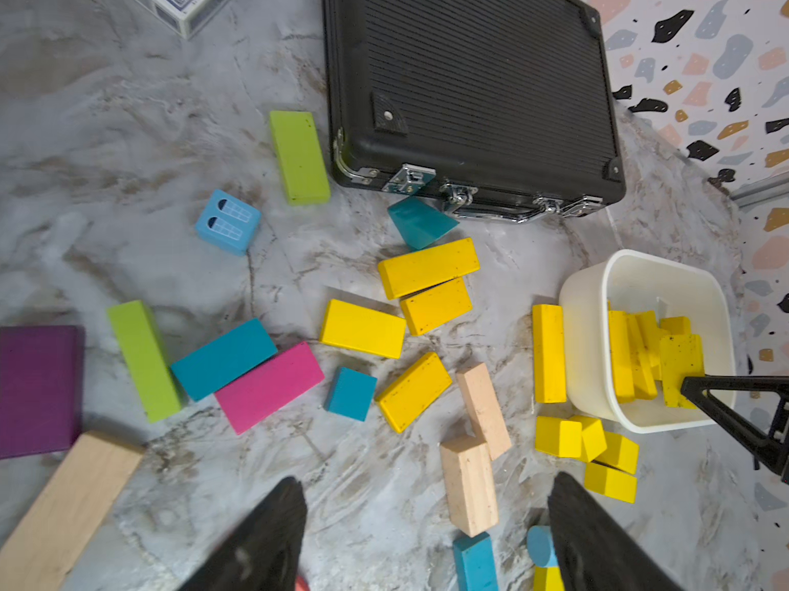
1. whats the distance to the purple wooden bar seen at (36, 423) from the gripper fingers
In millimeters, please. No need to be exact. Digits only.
206
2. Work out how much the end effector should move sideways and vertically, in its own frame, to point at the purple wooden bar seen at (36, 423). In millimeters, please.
left 192, then down 40
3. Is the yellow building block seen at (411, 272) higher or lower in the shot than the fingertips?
higher
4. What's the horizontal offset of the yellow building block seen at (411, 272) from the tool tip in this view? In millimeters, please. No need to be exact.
left 13
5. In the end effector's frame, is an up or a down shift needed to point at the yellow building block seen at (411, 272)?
down
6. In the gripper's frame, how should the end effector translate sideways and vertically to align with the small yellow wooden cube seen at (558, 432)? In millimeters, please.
right 119, then down 157
